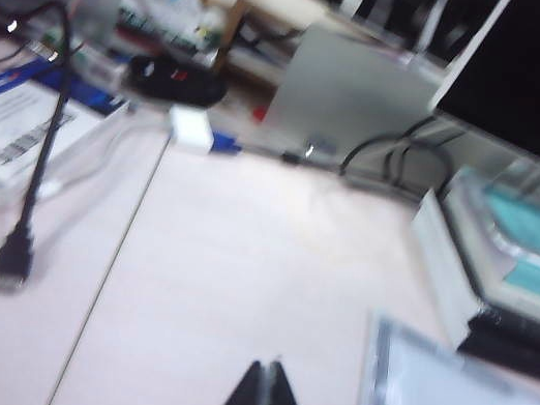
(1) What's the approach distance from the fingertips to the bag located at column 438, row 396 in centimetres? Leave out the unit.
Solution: 19.9
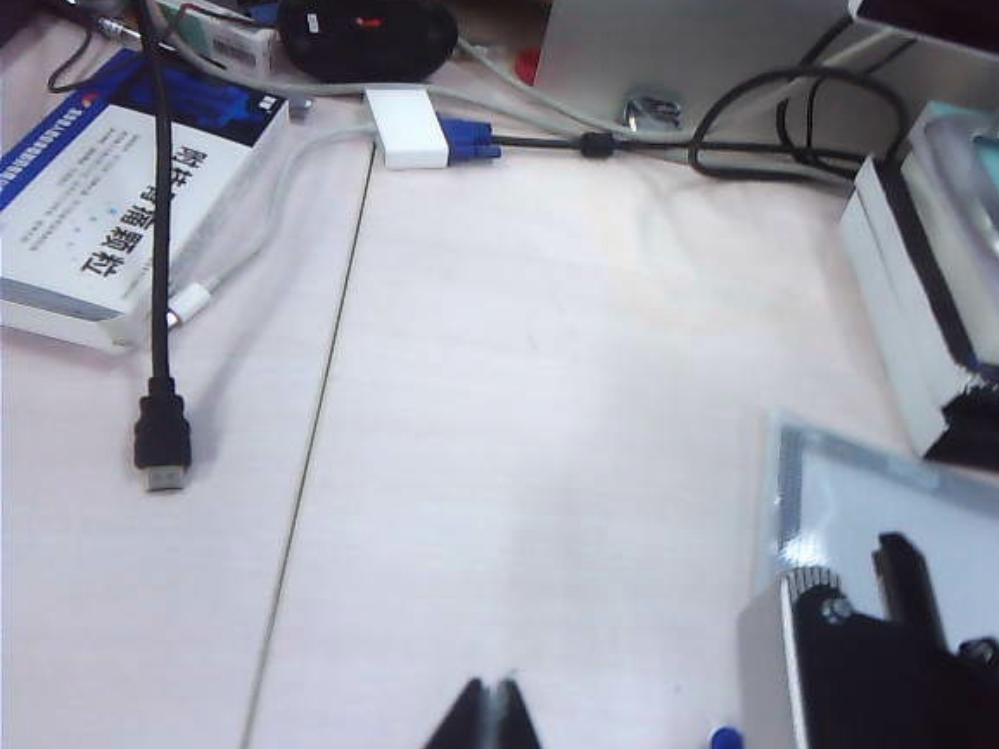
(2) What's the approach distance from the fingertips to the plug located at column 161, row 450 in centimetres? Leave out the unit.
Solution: 19.3
